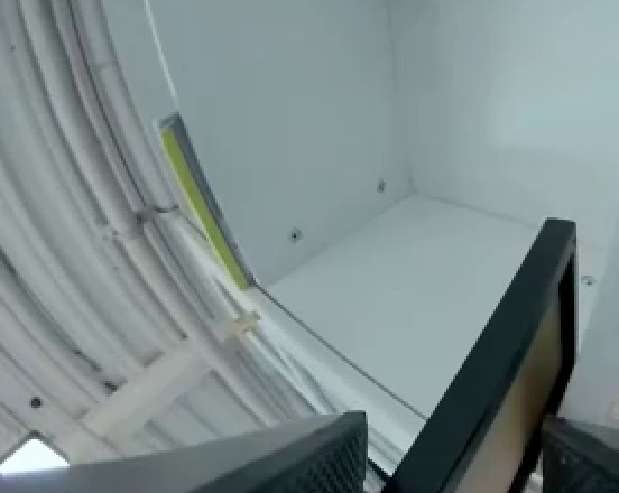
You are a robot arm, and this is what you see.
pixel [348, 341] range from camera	0.280 m
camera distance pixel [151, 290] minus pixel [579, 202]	1.400 m
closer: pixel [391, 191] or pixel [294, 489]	pixel [294, 489]
